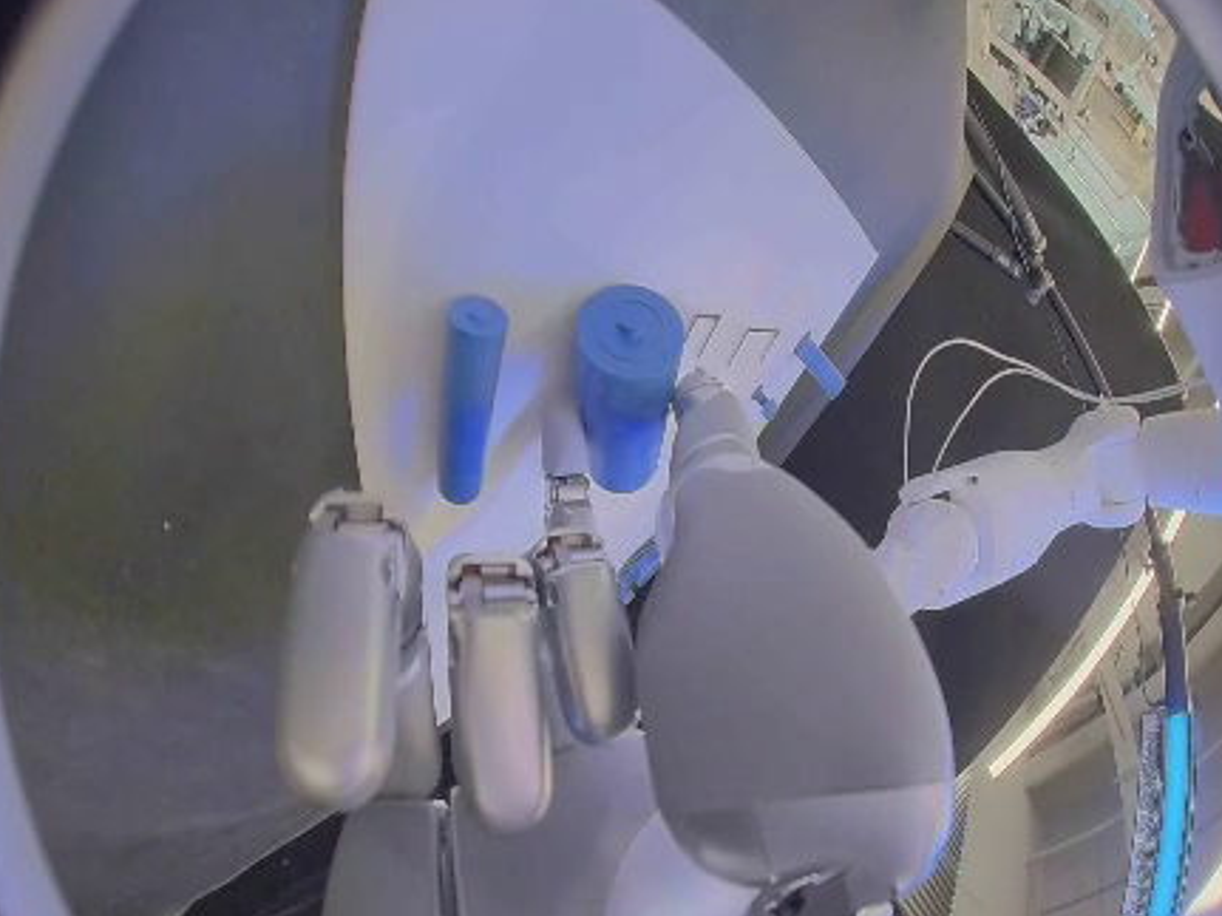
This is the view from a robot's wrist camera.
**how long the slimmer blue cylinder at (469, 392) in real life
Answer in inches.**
1.9in

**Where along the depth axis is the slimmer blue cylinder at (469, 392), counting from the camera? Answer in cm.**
8.2cm

